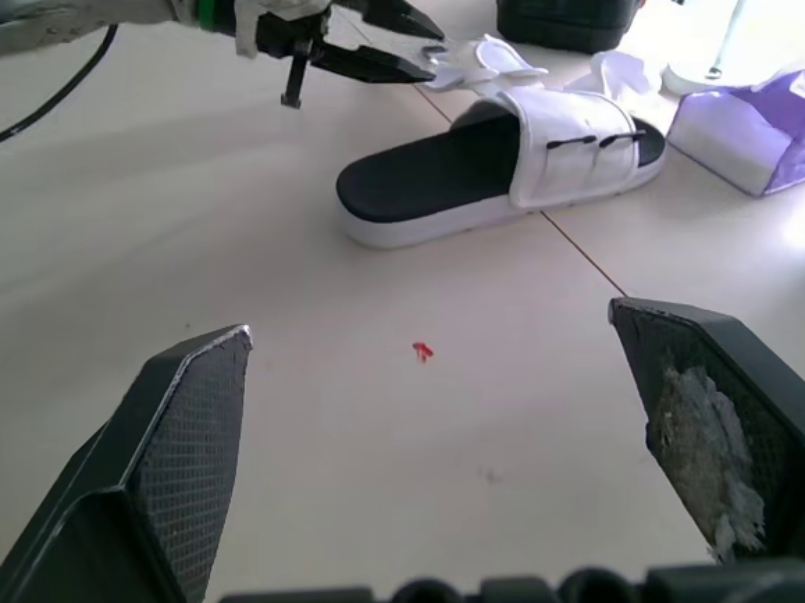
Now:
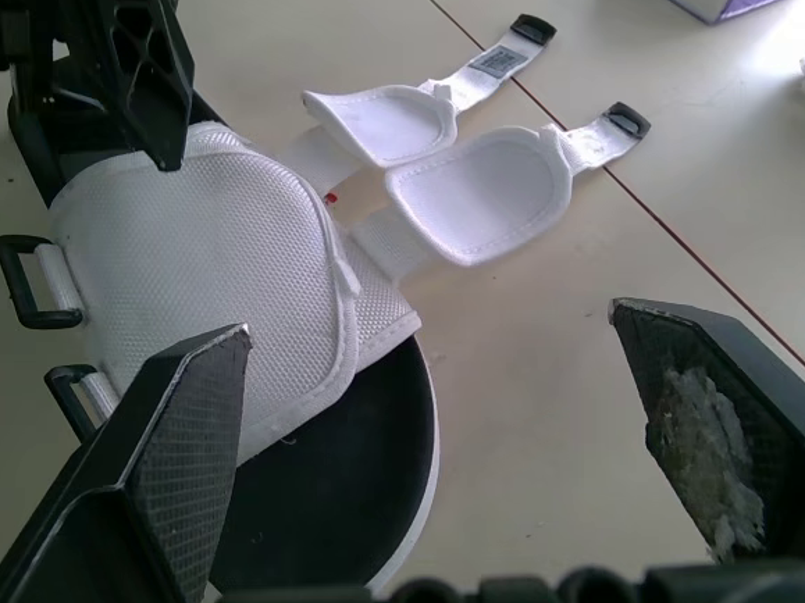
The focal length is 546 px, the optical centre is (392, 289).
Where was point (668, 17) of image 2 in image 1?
[716, 191]
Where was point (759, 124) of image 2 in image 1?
[803, 290]
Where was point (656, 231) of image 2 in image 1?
hidden
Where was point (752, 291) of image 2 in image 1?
hidden
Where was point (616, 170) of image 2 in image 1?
hidden
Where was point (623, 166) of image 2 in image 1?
hidden
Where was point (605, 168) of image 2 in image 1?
hidden
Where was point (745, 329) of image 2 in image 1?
on the gripper
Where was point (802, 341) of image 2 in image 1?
out of view
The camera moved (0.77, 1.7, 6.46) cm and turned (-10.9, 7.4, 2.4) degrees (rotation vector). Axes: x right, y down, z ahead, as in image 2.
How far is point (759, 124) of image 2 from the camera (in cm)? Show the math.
Match in image 1: (803, 290)
Lens distortion: small
Corrected for the turn = (803, 290) rotated by (10.9, -7.4, -2.4) degrees = (706, 174)
Shift in x = 706 - 759 = -53 px
Pixels from centre = 706 - 392 = 314 px
Depth = (focal length * move right - pixels from centre * move ahead) / shift = (546 * 0.77 - 314 * 6.46) / (-53) = (420.42 - 2028.44) / (-53) = -1608.02 / (-53) = 30.3 cm
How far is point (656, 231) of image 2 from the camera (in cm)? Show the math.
Match in image 1: hidden, so can't triangulate
Depth by eye ≈ 25.7 cm
